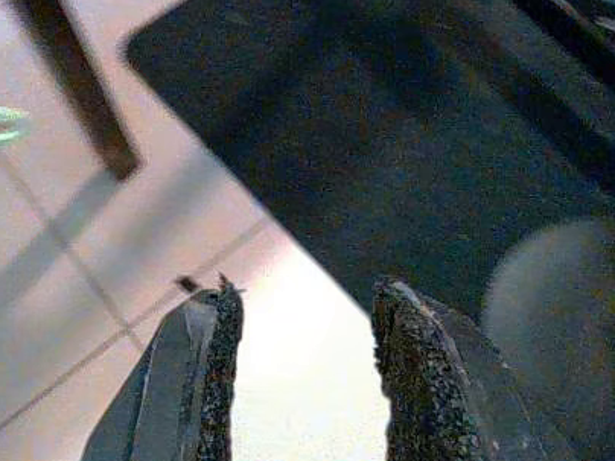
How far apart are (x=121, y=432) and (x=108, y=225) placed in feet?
2.549

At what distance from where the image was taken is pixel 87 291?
76.0 centimetres

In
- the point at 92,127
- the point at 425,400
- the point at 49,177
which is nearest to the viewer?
the point at 425,400

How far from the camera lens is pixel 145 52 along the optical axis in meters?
0.948

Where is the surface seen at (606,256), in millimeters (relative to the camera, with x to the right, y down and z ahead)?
(383, 33, 831)

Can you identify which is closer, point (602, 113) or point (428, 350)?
point (428, 350)

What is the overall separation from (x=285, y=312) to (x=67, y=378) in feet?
0.890

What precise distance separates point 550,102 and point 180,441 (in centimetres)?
92.8

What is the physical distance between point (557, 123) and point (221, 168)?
0.473m

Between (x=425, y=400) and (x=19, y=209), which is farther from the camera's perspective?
(x=19, y=209)

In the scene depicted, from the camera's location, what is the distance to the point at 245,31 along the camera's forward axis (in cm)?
97.0

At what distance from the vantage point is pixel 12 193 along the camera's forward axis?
832 mm

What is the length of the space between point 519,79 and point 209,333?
923 mm

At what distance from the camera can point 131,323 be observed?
2.430 feet

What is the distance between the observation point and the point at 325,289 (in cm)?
77.4

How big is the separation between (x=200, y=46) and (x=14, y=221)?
0.389 metres

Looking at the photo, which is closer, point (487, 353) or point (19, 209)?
point (487, 353)

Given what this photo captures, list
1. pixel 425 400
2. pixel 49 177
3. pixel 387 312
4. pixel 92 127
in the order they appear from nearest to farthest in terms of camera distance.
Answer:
pixel 425 400 → pixel 387 312 → pixel 92 127 → pixel 49 177

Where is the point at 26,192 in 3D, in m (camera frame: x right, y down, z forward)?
(-0.396, -0.054, 0.833)

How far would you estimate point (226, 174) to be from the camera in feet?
2.796

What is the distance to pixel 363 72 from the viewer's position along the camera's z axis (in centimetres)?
92.2

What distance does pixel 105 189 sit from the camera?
84.0 cm

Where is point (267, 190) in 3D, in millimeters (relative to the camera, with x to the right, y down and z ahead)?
(-56, -54, 831)
